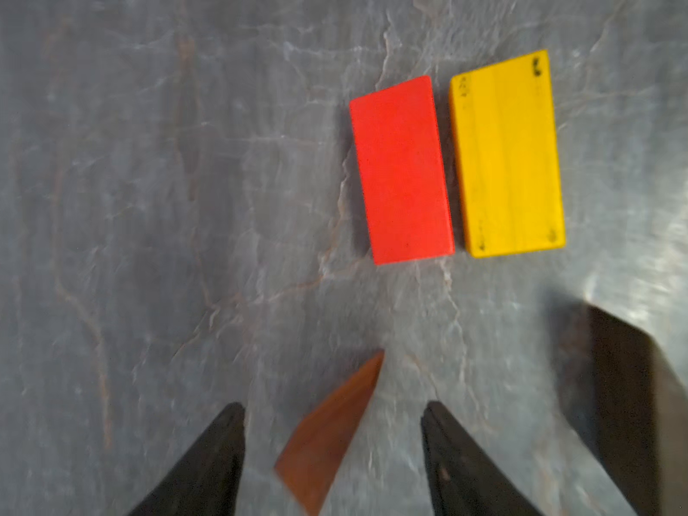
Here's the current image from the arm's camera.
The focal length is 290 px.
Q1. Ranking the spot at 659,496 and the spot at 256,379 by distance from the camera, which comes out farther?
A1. spot at 256,379

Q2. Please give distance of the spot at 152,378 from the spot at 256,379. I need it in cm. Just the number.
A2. 7.4

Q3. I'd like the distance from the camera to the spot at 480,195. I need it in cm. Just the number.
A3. 10.2

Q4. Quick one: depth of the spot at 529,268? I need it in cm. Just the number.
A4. 11.6

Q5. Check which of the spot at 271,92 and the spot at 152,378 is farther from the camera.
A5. spot at 152,378

